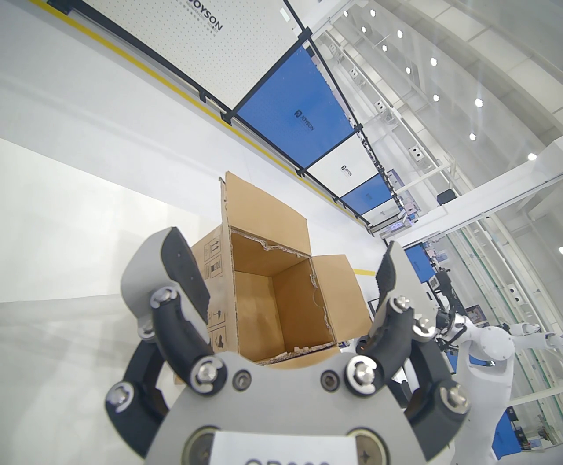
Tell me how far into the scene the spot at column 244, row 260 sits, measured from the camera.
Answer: Depth: 52.3 cm.
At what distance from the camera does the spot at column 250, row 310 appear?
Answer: It's about 53.7 cm away.
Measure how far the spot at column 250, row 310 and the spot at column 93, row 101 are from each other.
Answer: Somewhere around 153.1 cm.
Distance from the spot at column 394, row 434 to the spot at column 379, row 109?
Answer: Approximately 689.7 cm.
